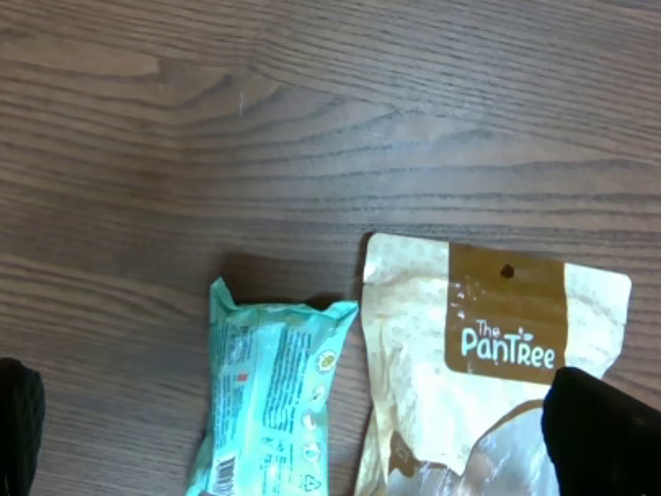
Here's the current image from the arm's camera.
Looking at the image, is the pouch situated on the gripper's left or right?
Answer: Right.
